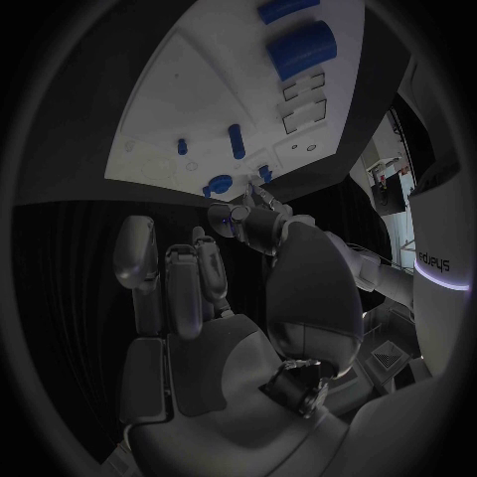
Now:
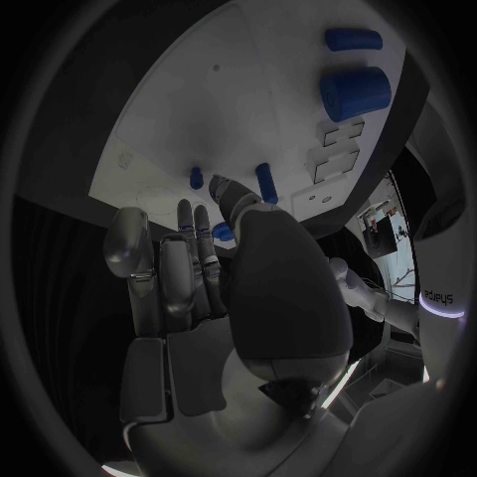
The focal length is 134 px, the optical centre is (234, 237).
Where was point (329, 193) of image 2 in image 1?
[312, 141]
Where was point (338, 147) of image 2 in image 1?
[301, 99]
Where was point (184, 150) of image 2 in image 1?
[169, 130]
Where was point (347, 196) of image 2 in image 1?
[337, 144]
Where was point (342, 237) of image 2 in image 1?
[349, 189]
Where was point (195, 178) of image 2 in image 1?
[181, 147]
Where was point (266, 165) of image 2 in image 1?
[236, 125]
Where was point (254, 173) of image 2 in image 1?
[227, 133]
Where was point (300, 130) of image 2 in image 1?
[261, 91]
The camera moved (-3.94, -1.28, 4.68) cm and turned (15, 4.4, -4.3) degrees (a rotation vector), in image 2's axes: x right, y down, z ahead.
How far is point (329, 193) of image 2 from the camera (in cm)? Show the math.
Same point in image 1: (312, 141)
Lens distortion: too large to triangulate
Depth by eye ≈ 23.3 cm
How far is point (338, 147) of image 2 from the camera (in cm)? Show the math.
Same point in image 1: (301, 99)
Lens distortion: too large to triangulate
Depth by eye ≈ 12.0 cm
